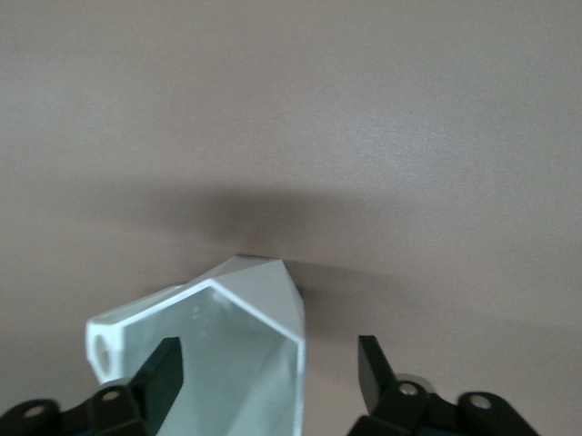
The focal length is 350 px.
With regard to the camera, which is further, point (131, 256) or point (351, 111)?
point (131, 256)

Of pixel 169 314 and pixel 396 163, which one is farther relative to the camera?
pixel 396 163

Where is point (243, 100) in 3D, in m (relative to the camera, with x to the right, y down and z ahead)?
(-0.032, -0.075, 0.222)

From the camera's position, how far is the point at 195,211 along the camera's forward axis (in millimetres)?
235

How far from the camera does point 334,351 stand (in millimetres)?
238

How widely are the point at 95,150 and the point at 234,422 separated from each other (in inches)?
7.56

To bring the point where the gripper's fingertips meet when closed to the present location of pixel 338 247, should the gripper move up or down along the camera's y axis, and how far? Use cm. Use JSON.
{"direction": "up", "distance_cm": 4.2}

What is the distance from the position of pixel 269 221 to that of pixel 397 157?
90mm

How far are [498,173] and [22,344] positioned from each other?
0.35 metres

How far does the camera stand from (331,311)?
0.23 metres

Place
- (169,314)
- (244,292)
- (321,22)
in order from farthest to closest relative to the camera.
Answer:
1. (321,22)
2. (169,314)
3. (244,292)

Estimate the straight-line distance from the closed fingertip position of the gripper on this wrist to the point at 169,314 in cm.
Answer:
6.4

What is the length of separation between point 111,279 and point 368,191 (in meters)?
0.19

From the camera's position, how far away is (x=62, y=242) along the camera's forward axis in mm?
247

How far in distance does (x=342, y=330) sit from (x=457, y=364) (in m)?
0.08

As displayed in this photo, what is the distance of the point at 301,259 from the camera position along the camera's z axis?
232mm

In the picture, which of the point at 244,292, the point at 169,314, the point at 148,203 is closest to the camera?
the point at 244,292

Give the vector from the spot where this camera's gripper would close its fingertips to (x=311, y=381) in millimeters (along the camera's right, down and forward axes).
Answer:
(23, 52, 78)

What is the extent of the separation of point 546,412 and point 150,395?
0.25 meters

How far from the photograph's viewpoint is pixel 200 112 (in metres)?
0.23

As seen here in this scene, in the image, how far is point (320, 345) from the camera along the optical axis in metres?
0.24

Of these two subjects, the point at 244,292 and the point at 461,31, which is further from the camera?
the point at 461,31

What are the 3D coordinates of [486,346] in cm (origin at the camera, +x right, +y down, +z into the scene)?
(12.6, 8.3, 22.7)

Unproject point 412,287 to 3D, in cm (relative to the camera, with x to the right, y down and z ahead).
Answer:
(7.7, 4.4, 22.7)

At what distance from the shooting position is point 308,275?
9.18 inches

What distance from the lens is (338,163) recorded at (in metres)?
0.22

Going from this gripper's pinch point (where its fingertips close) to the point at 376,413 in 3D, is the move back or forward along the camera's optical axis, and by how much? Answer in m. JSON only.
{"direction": "back", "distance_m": 0.072}
